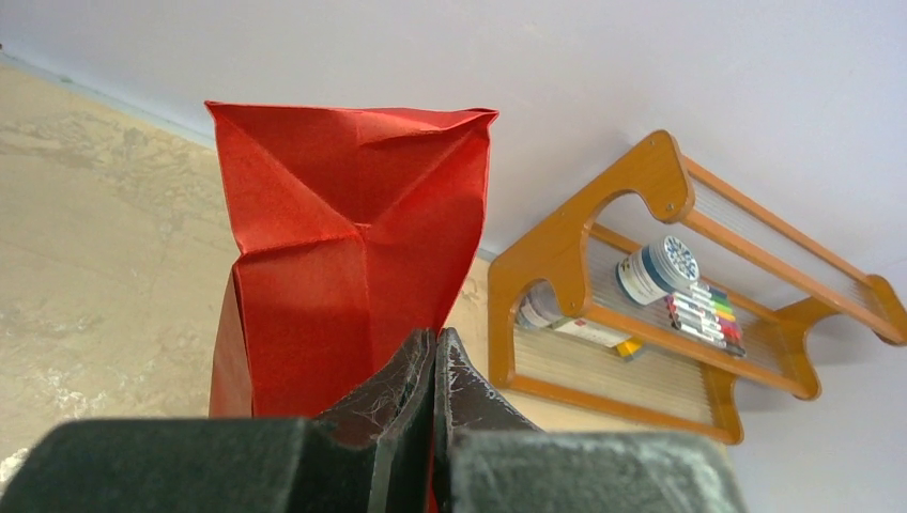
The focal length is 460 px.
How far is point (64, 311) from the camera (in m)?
0.38
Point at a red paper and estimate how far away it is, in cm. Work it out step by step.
Pixel: (354, 184)
Endpoints: (239, 259), (472, 259)
Apparent size = 472 - 239 = 233 px
Physical size ≈ 7.3 cm
Depth = focal length · physical size / apparent size = 460 · 7.3 / 233 = 14.4 cm
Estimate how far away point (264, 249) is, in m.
0.14
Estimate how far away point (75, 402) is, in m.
0.35
